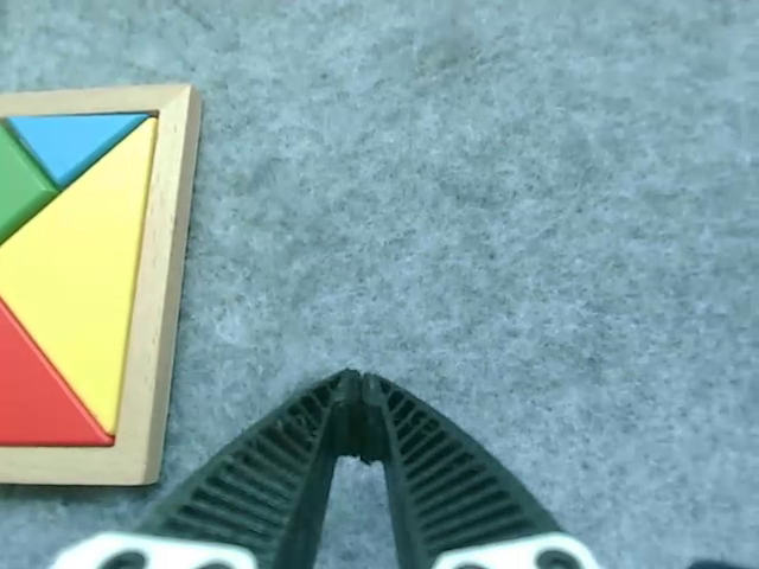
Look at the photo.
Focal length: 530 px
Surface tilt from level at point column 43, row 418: 1°
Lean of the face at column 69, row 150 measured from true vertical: 88°
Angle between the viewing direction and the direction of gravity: 17°
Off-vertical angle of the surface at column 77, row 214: 89°
